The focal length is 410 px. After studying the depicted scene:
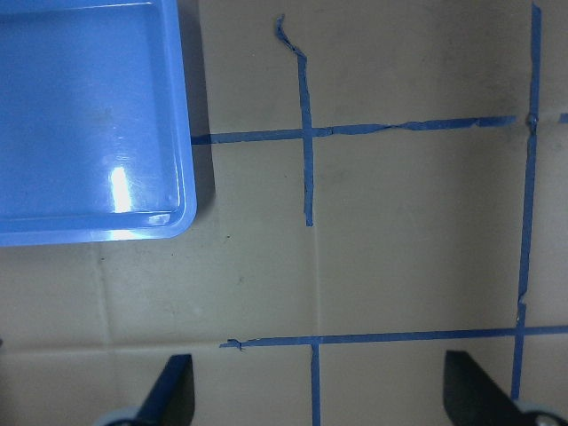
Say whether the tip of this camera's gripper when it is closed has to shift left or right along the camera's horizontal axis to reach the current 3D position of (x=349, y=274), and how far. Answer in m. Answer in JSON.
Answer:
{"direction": "right", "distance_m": 0.057}

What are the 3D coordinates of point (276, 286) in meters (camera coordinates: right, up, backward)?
(-0.015, -0.087, -0.470)

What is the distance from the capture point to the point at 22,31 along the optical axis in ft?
1.384

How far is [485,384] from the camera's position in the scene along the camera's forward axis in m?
0.120

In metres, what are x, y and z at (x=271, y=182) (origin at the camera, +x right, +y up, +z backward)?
(-0.020, 0.030, -0.447)

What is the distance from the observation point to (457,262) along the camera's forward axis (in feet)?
1.512

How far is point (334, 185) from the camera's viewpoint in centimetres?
44.7

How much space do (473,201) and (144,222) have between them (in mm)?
361

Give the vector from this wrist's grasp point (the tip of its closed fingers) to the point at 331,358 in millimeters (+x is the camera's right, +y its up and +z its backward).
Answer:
(39, -116, -326)

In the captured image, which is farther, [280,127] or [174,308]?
[174,308]

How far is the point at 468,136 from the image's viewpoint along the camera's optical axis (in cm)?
43.5

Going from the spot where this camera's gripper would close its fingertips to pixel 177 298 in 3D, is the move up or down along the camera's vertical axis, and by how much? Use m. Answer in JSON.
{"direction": "down", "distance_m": 0.043}

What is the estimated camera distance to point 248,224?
457 millimetres

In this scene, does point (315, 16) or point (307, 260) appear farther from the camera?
point (307, 260)

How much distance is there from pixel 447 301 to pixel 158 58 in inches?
16.29

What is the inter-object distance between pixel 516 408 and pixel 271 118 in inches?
14.38

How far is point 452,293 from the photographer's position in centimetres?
46.8

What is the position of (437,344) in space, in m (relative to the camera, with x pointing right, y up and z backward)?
(0.173, -0.158, -0.480)

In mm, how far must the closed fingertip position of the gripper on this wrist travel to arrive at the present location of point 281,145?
309

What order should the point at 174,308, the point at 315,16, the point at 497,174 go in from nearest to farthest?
the point at 315,16, the point at 497,174, the point at 174,308

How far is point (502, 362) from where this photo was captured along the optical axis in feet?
1.586

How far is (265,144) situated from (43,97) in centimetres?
24.2

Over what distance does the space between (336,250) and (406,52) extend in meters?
0.221

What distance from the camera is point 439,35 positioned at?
0.416 meters

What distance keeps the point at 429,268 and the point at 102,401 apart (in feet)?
1.400

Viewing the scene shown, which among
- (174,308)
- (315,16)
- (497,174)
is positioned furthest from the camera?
(174,308)

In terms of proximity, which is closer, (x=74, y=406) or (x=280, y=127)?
(x=280, y=127)
